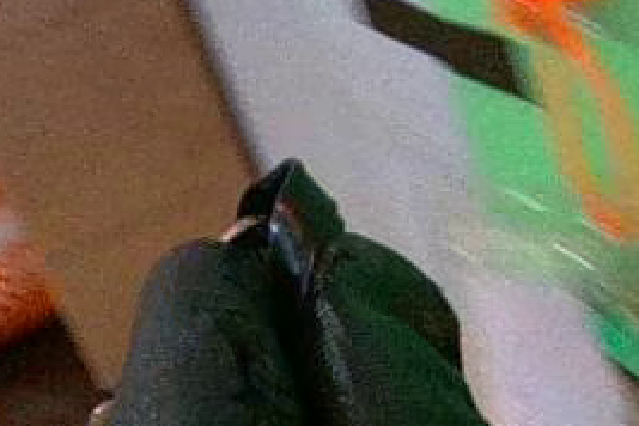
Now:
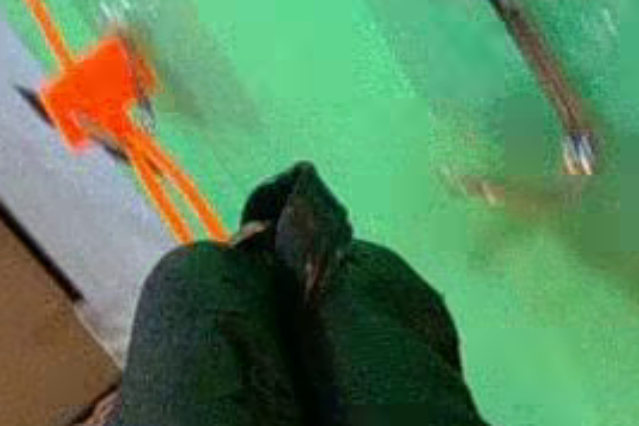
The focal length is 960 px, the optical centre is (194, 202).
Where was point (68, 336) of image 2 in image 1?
hidden
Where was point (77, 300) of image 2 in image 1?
hidden
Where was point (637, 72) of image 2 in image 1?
out of view
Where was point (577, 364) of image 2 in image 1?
out of view
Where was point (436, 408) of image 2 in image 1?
on the gripper
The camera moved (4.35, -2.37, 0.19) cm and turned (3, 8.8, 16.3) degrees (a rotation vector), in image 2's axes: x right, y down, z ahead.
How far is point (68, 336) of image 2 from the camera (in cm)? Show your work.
Match in image 1: hidden, so can't triangulate
Depth ≈ 65.8 cm
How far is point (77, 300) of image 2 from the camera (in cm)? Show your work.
Match in image 1: hidden, so can't triangulate
Depth ≈ 65.7 cm
